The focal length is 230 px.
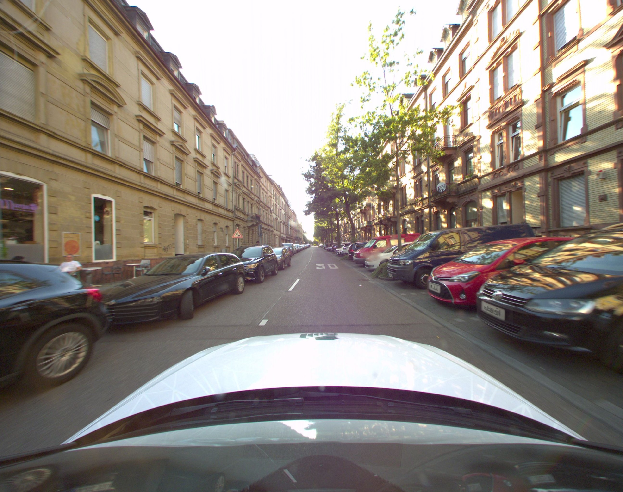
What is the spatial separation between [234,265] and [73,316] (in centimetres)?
480

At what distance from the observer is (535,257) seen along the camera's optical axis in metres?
4.14

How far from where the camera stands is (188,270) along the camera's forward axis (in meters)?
6.99

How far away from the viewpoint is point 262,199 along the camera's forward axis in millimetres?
40866

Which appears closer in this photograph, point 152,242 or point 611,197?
point 611,197

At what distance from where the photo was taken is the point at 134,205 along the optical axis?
11.9 metres

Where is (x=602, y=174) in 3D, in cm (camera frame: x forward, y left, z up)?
(871, -1072, 259)

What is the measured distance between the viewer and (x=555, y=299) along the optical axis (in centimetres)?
286

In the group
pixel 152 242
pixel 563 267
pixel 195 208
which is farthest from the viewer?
pixel 195 208

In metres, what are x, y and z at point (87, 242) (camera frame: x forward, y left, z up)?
(9.36, 9.16, 0.10)

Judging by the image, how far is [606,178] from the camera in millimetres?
8663

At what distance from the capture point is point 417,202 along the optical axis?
24189 millimetres

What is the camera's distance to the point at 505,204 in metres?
13.3

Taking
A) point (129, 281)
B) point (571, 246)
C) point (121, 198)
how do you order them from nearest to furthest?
point (571, 246)
point (129, 281)
point (121, 198)

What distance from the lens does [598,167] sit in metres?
8.89

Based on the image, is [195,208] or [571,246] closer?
[571,246]

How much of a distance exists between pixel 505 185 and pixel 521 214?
179 cm

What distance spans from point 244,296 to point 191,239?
40.2ft

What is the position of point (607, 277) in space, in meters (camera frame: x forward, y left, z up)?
(2.71, -3.39, -0.38)

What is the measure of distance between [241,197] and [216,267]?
24.1 m

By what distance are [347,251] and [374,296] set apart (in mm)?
18098

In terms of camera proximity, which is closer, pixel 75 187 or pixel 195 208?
pixel 75 187

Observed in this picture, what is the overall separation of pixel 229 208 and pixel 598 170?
25.8m
